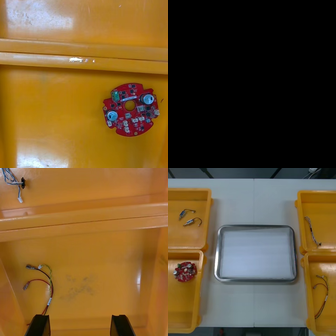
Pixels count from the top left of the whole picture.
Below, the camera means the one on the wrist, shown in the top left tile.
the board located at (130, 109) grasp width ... 9.1cm
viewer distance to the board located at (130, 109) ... 28.4cm
